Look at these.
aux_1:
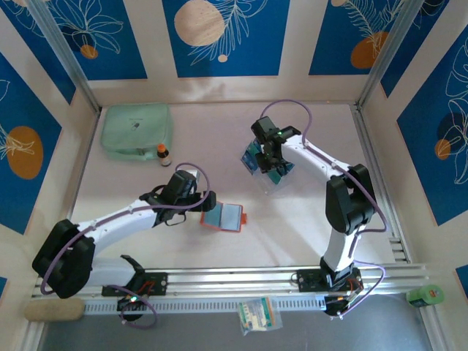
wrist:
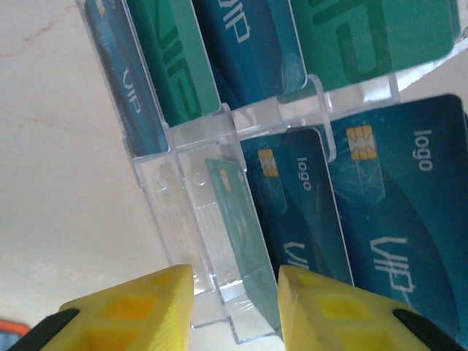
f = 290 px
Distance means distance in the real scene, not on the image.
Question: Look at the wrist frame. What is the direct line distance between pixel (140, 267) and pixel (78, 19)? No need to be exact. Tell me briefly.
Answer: It comes to 15 centimetres.

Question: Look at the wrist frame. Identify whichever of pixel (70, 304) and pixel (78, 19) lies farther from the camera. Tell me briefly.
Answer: I'd go with pixel (78, 19).

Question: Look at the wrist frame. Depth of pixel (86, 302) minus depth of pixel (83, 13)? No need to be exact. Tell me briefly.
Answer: -9 centimetres, approximately.

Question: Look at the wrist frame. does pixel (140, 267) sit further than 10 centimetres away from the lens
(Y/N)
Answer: Y.

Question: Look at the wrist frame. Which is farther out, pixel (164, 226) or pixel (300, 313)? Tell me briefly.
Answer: Pixel (164, 226) is the more distant one.

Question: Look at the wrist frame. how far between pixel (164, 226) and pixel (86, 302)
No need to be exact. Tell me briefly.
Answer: That's roughly 12 centimetres.

